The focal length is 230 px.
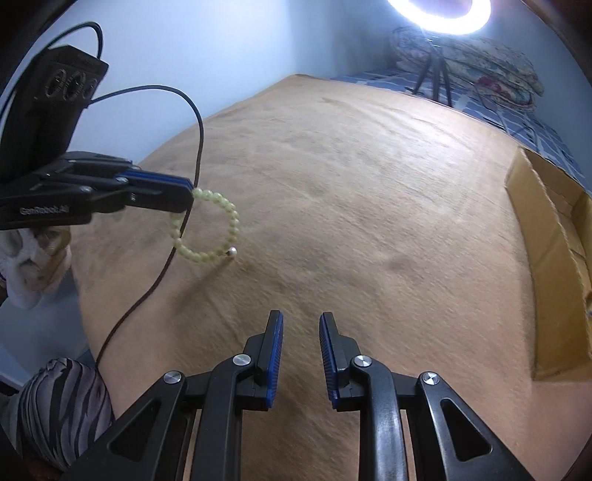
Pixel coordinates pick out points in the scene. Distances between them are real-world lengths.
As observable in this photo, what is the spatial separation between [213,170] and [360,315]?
0.865 ft

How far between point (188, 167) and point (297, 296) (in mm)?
282

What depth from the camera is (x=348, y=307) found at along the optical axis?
0.15 meters

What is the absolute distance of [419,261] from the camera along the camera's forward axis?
0.16 meters

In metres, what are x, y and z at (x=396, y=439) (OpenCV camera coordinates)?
(0.027, 0.049, 0.042)

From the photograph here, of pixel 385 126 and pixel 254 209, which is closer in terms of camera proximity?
pixel 254 209

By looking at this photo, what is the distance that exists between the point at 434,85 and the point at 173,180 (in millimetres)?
585

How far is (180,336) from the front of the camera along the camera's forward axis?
0.516ft

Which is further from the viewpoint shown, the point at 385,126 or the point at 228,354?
the point at 385,126

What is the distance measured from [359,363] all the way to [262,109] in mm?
493

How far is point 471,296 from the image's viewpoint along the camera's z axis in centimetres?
13.6

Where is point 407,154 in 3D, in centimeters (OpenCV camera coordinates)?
(14.3, -13.3, 24.8)

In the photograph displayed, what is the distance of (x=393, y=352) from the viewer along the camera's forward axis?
0.13 meters

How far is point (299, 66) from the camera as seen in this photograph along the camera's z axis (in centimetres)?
52.9

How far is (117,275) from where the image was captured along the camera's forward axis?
207mm

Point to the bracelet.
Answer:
[215, 229]

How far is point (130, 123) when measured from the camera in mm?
331

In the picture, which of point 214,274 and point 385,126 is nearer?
point 214,274
